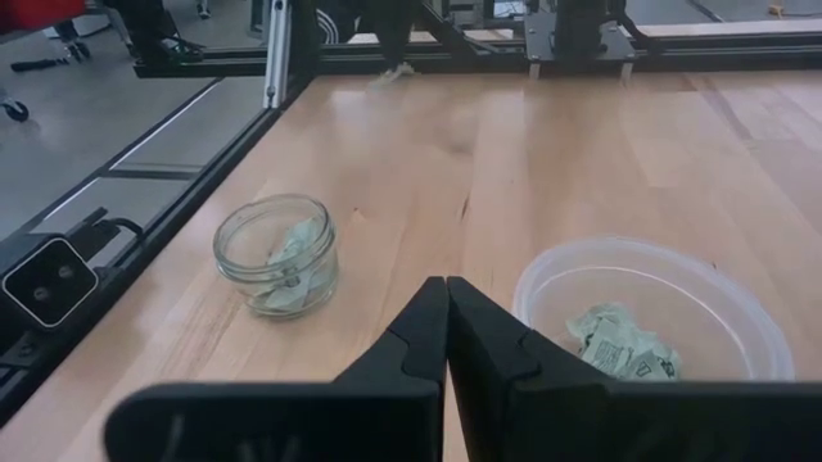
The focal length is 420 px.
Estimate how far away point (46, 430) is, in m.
0.216
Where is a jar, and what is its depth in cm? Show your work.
Position in the image: (275, 238)
Edge pixels: (260, 201), (300, 315)
Size in the image = sqrt((300 - 260)^2 + (315 - 201)^2) = 121 px
Actual size: about 8.0 cm
Depth = focal length * actual size / size in the image = 420 * 8.0 / 121 = 27.8 cm
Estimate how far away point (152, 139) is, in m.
2.230
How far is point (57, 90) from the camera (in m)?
2.911
